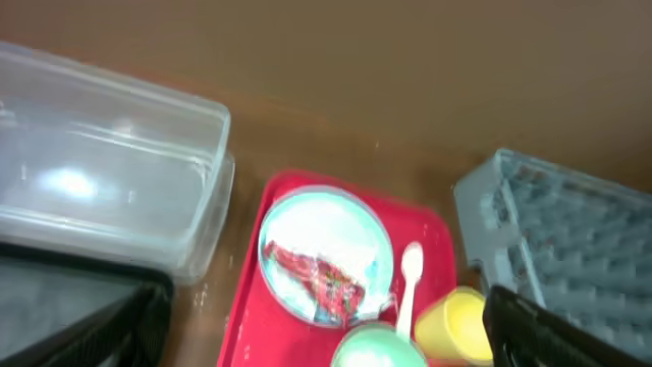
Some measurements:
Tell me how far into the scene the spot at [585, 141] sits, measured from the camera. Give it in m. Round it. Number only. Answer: 0.64
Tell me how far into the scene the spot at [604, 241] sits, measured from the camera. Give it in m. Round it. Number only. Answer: 0.58
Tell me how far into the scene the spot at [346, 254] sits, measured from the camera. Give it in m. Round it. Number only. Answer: 0.46
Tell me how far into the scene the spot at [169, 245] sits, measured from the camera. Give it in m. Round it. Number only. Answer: 0.30
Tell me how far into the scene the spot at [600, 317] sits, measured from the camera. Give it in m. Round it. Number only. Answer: 0.52
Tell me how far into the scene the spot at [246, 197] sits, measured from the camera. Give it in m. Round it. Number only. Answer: 0.46
